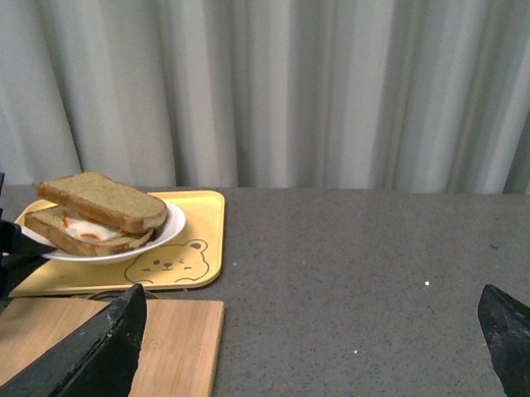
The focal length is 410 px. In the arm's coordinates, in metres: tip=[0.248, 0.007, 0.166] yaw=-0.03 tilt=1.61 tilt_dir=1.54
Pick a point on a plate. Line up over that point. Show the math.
Plate: pixel (171, 229)
Spot straight below the gripper: below the picture
Offset right in the picture ≈ -0.144 m
Offset up in the picture ≈ 0.371 m
Picture right, in the arm's axes = (cos(yaw), sin(yaw)) = (cos(-0.03), sin(-0.03)) = (1.000, -0.030)
Picture up, in the arm's axes = (-sin(yaw), cos(yaw)) = (0.030, 1.000)
Move = offset right * picture right + offset up * picture up = -0.144 * (1.000, -0.030) + 0.371 * (0.030, 1.000) = (-0.133, 0.375) m
New position = tip + move = (0.248, 0.007) + (-0.133, 0.375) = (0.115, 0.382) m
Length of the move = sqrt((-0.133)^2 + 0.375^2) = 0.398 m
Lined up before the move (within 0.02 m)? 0.398 >= 0.02, so no
